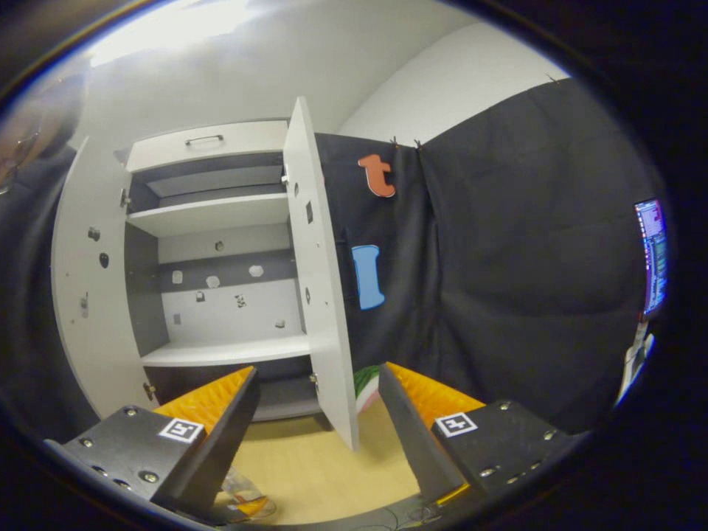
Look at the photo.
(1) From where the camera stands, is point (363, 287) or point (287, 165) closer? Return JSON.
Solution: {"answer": "point (287, 165)"}
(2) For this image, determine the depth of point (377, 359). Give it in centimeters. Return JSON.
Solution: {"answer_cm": 102.8}
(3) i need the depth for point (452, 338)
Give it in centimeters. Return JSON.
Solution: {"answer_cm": 114.1}
